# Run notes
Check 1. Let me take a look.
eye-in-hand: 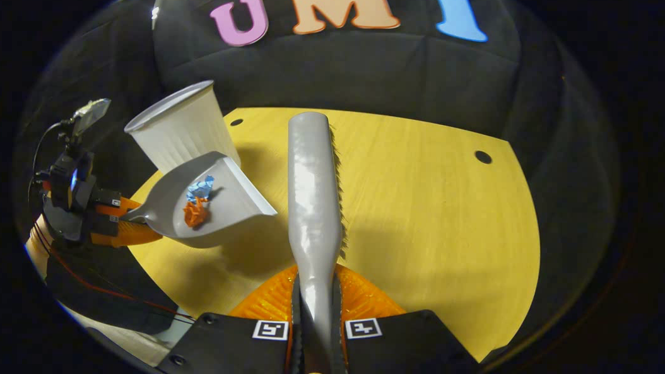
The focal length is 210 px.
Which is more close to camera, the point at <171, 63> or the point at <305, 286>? The point at <305, 286>.
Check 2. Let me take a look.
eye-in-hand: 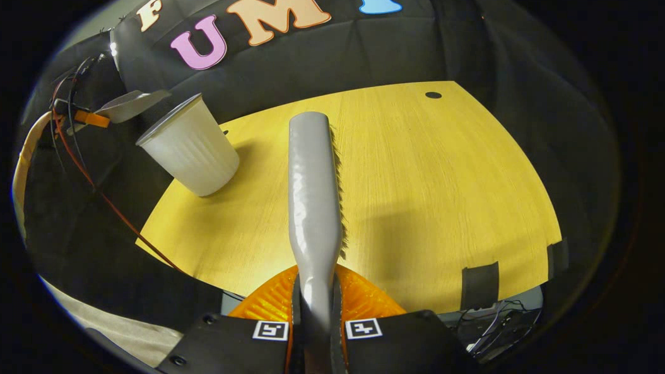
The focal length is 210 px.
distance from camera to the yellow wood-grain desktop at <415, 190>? 32.1 centimeters.
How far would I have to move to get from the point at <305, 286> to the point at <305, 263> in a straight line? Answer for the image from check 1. 1.5 centimeters.
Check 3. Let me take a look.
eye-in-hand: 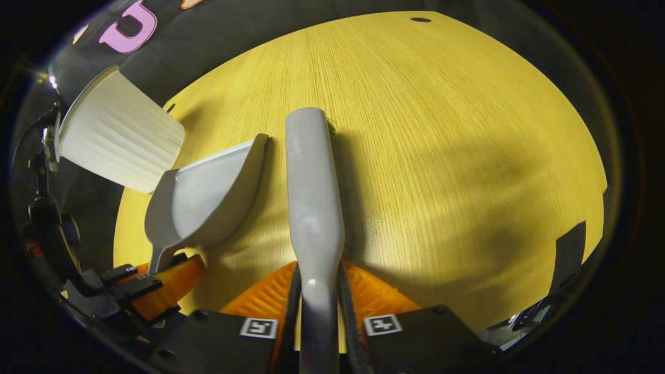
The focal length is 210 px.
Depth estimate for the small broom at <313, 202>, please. 12.5 centimeters.
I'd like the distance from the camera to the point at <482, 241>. 12.6 centimeters.
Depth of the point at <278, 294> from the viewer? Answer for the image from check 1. 9.6 centimeters.
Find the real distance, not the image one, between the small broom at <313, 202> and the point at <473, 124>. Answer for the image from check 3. 18.3 centimeters.
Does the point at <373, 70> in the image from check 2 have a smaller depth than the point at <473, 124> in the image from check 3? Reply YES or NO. NO.
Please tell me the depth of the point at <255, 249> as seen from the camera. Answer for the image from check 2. 31.1 centimeters.
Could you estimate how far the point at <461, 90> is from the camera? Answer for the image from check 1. 38.3 centimeters.
